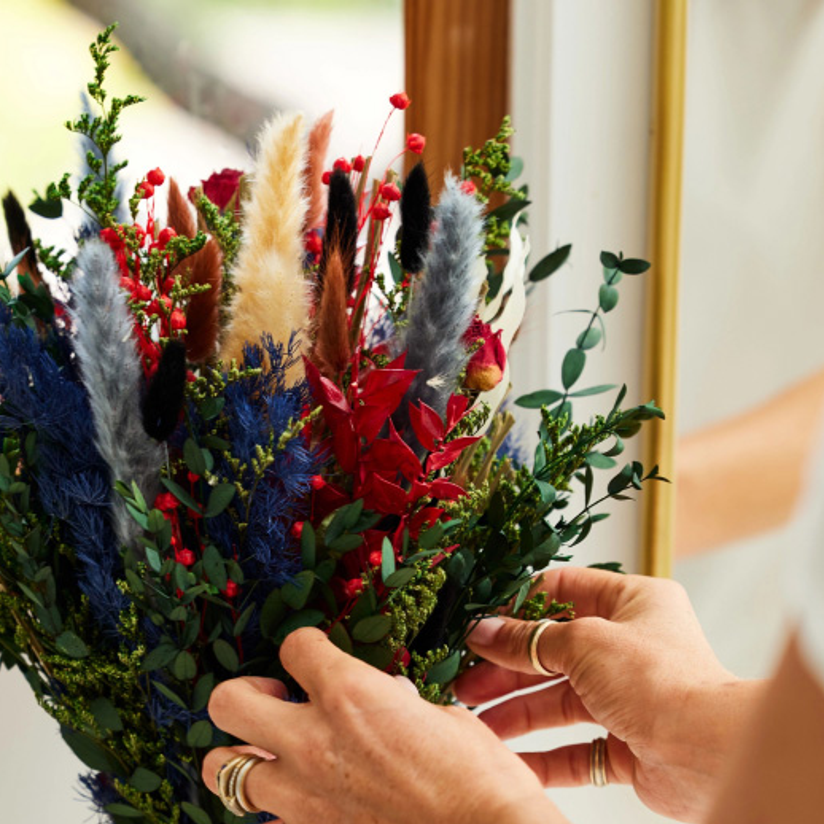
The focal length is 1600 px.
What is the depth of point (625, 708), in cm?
75.7
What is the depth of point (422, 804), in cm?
62.2
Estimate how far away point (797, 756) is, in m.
0.490
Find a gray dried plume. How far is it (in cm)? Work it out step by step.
Pixel: (112, 380)
Opposite edges: (89, 244), (134, 540)
Size in the image = √((134 − 89)² + (540 − 244)²) = 299 px
Actual size ≈ 12.3 cm
Distance = focal length × actual size ÷ size in the image = 1600 × 12.3 ÷ 299 = 65.8 cm
